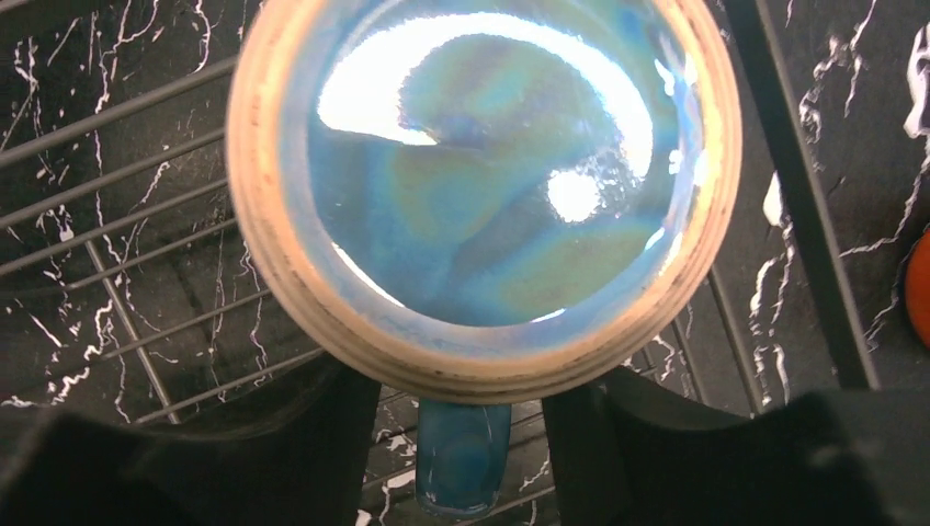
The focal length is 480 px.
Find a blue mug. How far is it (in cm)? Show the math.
Location: (483, 145)
Edges: (256, 259), (712, 259)
Span in the image = 712 - 256 = 456 px
True span ≈ 7.3 cm
Distance from the camera = focal length × true span / span in the image = 480 × 7.3 / 456 = 7.7 cm
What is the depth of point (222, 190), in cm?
20.8
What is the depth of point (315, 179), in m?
0.071
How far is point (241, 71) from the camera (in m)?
0.069
